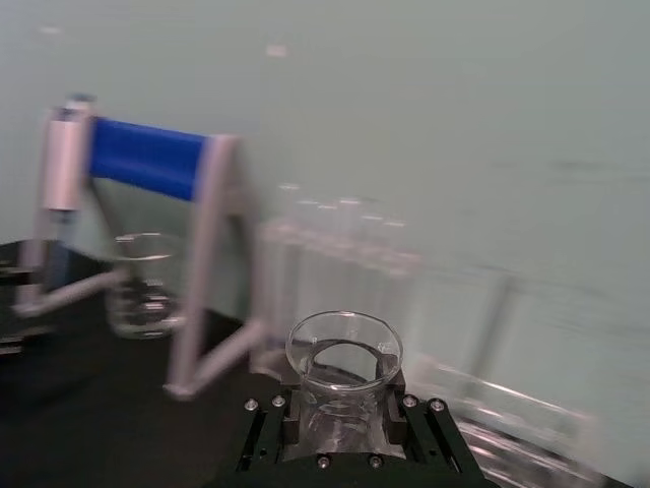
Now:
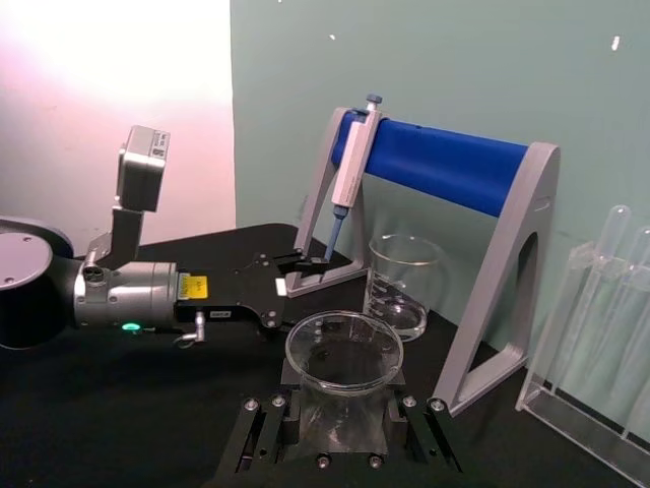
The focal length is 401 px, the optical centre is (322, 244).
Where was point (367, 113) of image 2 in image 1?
[74, 111]
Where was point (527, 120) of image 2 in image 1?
[229, 116]
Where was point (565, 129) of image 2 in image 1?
[256, 123]
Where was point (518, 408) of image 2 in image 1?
[252, 371]
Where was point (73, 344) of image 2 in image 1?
out of view
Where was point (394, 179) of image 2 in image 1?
[112, 178]
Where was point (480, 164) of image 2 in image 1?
[178, 156]
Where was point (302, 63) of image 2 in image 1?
[22, 59]
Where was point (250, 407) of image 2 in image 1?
on the gripper
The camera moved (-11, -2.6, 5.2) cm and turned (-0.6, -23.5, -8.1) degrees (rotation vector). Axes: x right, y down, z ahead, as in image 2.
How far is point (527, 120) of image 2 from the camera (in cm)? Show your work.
In image 1: (229, 116)
Lens distortion: small
With the camera's turn undone = (229, 116) rotated by (0.6, 23.5, 8.1) degrees = (415, 111)
Disparity in x = 415 − 527 = -112 px
Pixels from centre = 415 − 322 = 93 px
Depth = (focal length × move right − pixels from centre × move ahead) ÷ disparity = (401 × (-11) − 93 × 5.2) ÷ (-112) = (-4411 − 483.6) ÷ (-112) = -4894.6 ÷ (-112) = 43.7 cm
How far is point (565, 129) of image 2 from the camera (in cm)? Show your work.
In image 1: (256, 123)
Lens distortion: small
With the camera's turn undone = (256, 123) rotated by (0.6, 23.5, 8.1) degrees = (442, 119)
Disparity in x = 442 − 565 = -123 px
Pixels from centre = 442 − 322 = 120 px
Depth = (focal length × move right − pixels from centre × move ahead) ÷ disparity = (401 × (-11) − 120 × 5.2) ÷ (-123) = (-4411 − 624) ÷ (-123) = -5035 ÷ (-123) = 40.9 cm
